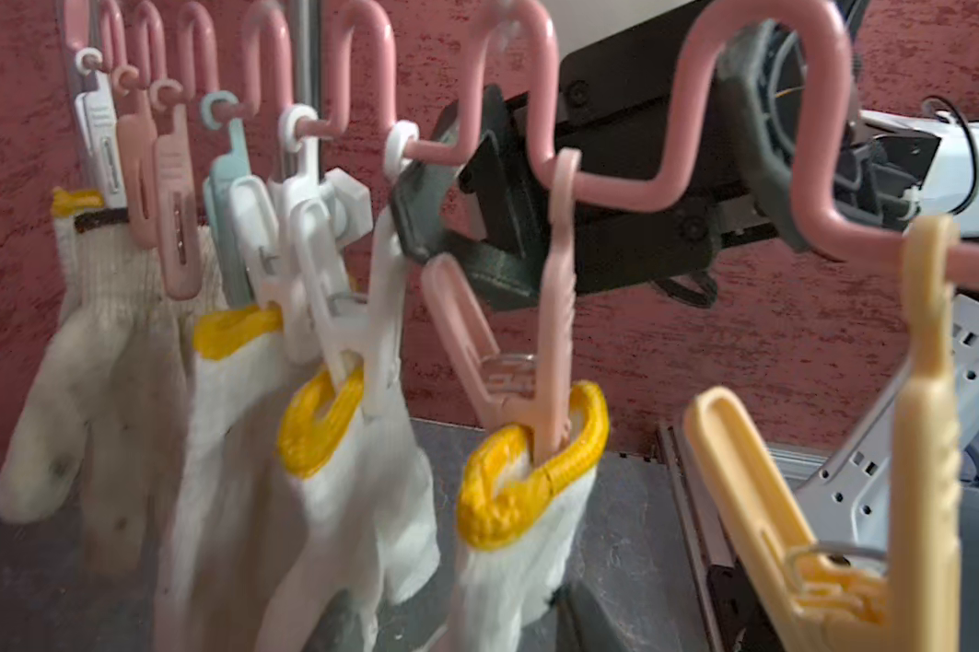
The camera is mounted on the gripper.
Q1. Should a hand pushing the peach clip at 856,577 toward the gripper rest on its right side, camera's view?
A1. yes

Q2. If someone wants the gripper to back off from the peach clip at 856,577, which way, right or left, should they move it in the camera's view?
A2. left

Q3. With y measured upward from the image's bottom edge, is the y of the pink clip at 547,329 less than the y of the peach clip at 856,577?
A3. no

